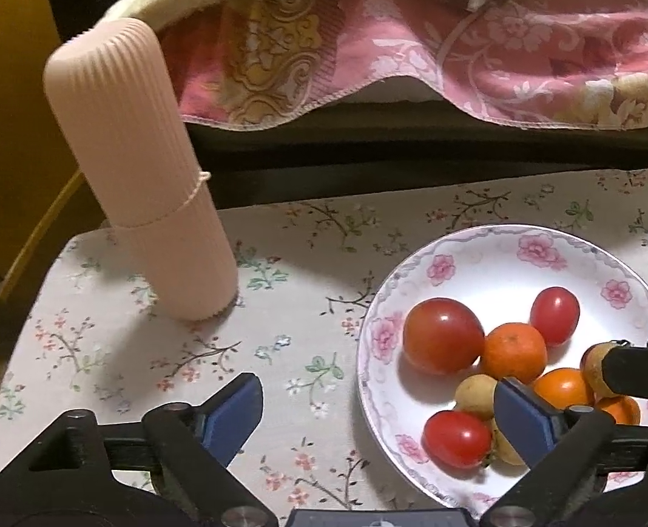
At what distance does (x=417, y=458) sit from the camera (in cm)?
19.4

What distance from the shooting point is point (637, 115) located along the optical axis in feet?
0.745

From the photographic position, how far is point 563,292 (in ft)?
0.747

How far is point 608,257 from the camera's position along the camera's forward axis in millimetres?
237

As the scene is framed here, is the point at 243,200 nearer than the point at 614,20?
No

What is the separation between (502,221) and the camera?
0.995ft

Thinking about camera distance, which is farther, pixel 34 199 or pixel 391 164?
pixel 34 199

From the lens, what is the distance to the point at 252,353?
0.896 feet

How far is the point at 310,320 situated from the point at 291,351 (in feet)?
0.082

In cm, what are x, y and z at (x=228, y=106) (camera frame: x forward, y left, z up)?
(26.4, 6.0, 9.6)

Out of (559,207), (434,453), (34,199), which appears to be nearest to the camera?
(434,453)

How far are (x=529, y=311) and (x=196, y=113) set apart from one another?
226 millimetres

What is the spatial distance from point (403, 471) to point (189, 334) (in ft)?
0.551

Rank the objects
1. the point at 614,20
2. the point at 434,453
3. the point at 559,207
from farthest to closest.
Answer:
1. the point at 559,207
2. the point at 614,20
3. the point at 434,453

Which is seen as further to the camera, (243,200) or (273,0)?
(243,200)

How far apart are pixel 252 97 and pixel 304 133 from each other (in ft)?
0.177

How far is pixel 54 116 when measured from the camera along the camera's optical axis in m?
0.633

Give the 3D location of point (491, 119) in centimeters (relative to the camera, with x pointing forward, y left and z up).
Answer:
(24.2, -9.6, 8.5)

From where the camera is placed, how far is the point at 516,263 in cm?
26.6

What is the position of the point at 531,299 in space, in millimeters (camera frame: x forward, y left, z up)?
(257, -127, -21)

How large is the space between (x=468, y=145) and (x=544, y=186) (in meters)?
0.062

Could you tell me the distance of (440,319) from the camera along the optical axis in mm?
217

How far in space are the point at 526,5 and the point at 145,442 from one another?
11.35 inches
